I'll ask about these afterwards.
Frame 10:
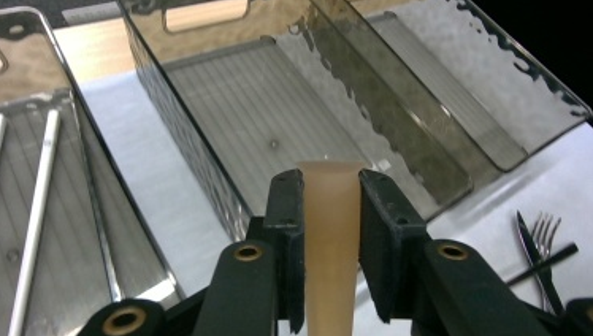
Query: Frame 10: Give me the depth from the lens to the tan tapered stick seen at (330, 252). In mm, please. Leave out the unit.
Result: 83
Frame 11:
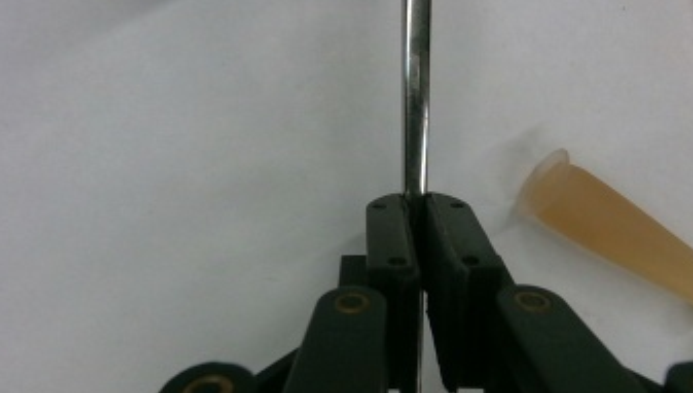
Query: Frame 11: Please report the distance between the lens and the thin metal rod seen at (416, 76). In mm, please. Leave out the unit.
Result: 91
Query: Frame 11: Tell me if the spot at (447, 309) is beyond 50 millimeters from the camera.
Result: yep
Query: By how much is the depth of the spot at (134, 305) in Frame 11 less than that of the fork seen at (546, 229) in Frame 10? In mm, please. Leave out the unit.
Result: 197
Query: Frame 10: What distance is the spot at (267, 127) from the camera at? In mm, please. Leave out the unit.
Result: 322
